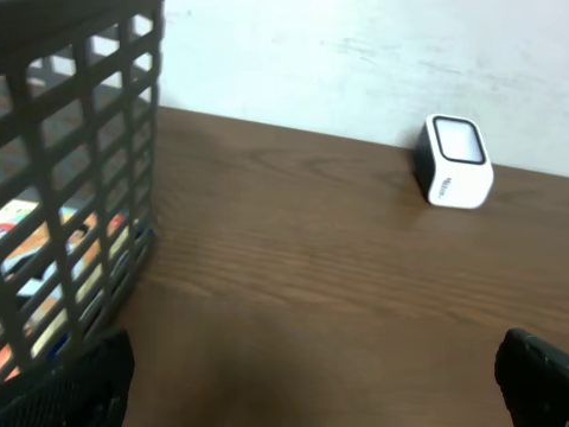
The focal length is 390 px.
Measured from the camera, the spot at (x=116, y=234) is 27 centimeters away.
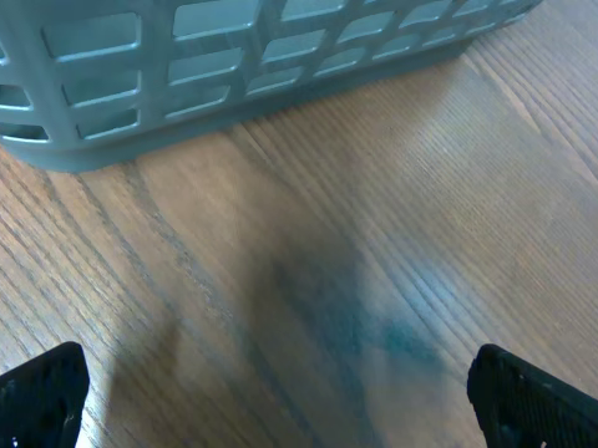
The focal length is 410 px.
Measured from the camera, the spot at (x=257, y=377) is 18 centimeters away.
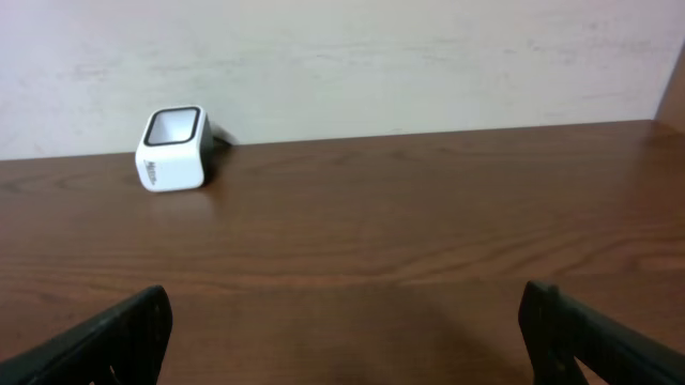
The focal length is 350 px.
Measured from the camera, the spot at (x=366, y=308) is 29 centimeters away.
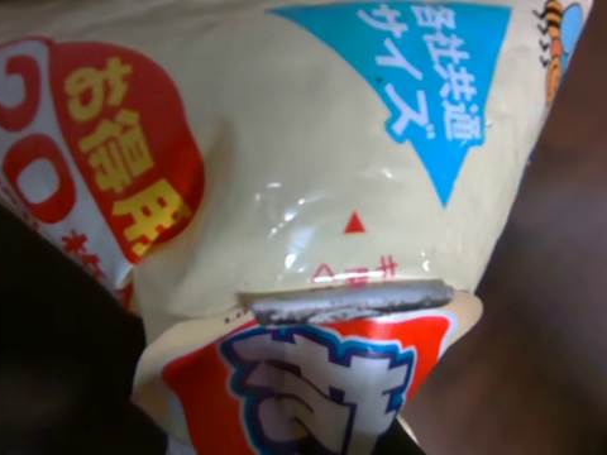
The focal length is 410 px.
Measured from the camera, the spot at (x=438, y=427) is 21 centimeters away.
